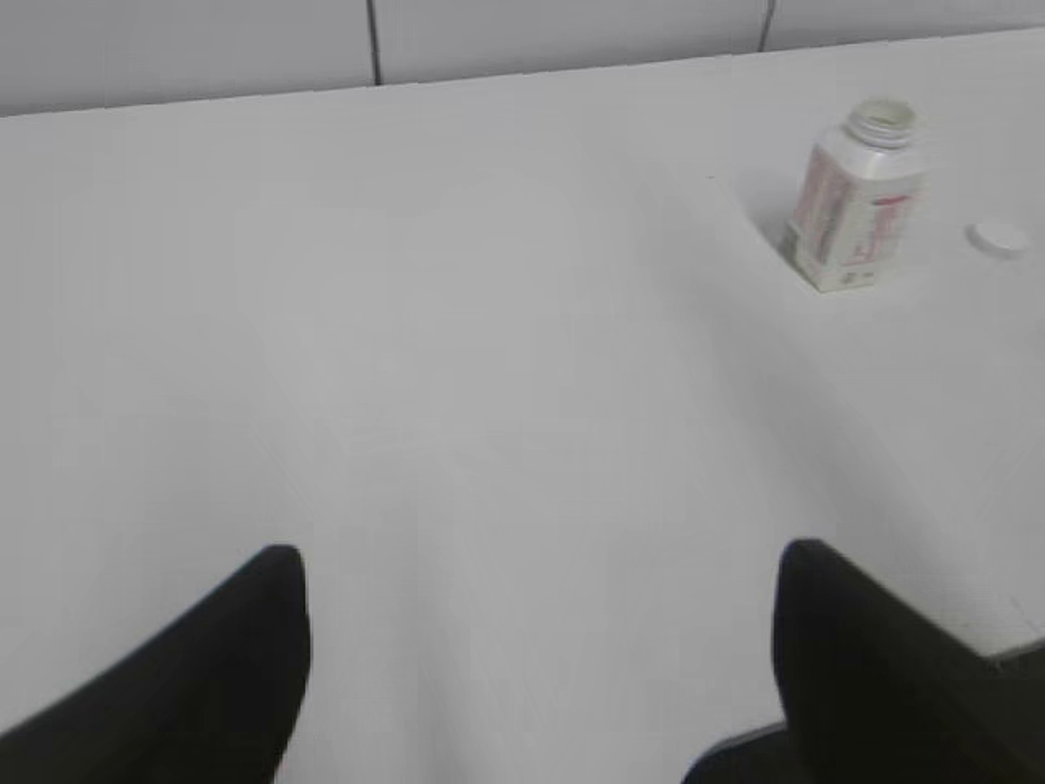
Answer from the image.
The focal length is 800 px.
farther of the bottle and the round white cap seen at (1003, 240):
The round white cap
the bottle breadth:
6.9 cm
the bottle len:
12.7 cm
measured distance the bottle seen at (866, 175) to the round white cap seen at (1003, 240):
17.4 cm
